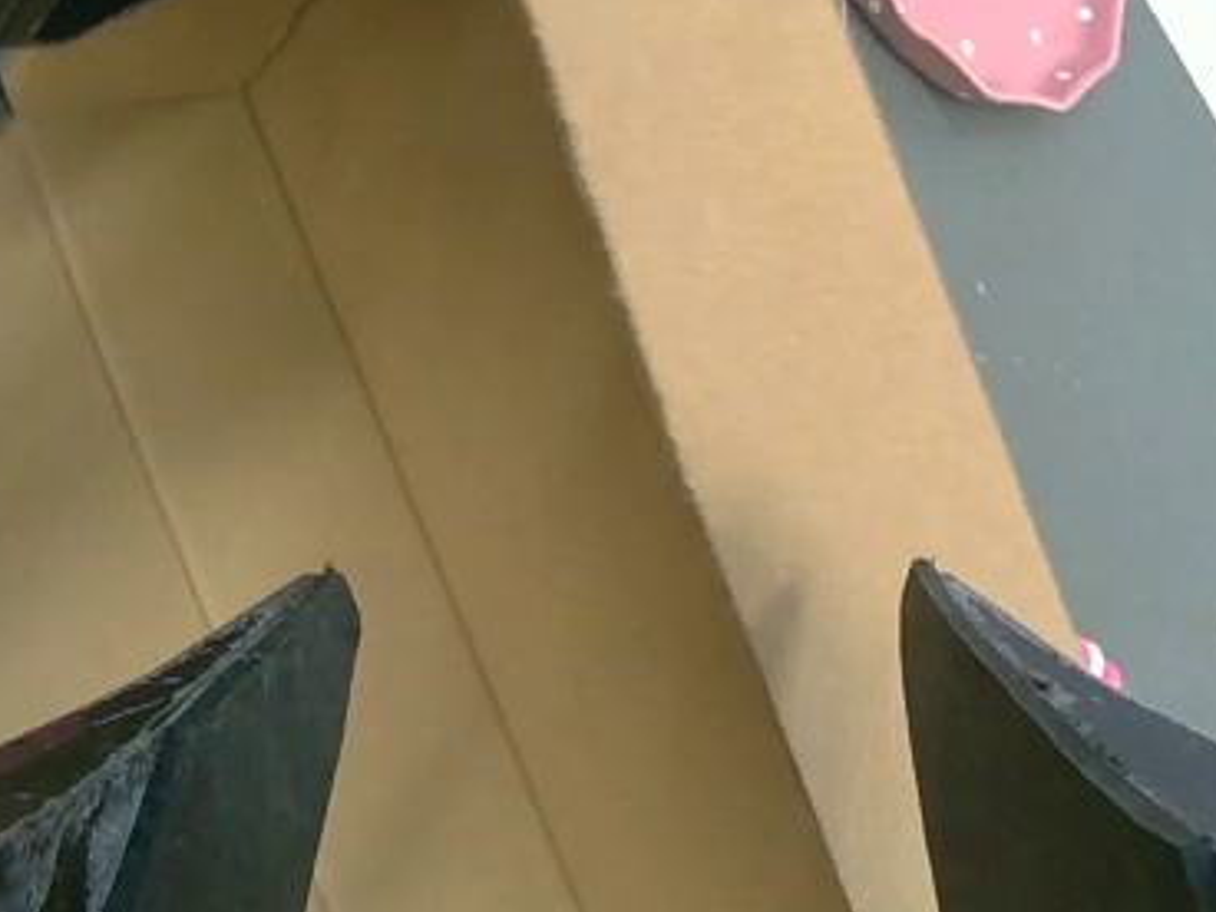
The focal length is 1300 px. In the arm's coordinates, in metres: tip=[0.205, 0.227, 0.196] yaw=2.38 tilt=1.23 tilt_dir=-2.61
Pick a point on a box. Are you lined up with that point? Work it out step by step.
Box: pixel (464, 259)
Where the gripper would land if lowered vertically: (136, 679)
Gap right in the image ~ 0.038 m
Gap up in the image ~ 0.086 m
Image right, in the arm's axes = (cos(yaw), sin(yaw)) = (cos(2.38), sin(2.38)) = (-0.724, 0.690)
Image up, in the arm's axes = (-sin(yaw), cos(yaw)) = (-0.690, -0.724)
Move = gap right * image right + gap up * image up = 0.038 * (-0.724, 0.690) + 0.086 * (-0.690, -0.724) = (-0.087, -0.036) m
New position = tip + move = (0.205, 0.227) + (-0.087, -0.036) = (0.118, 0.191) m
Length of the move = sqrt((-0.087)**2 + (-0.036)**2) = 0.094 m
Lined up (within 0.02 m)? 0.094 >= 0.02, so no
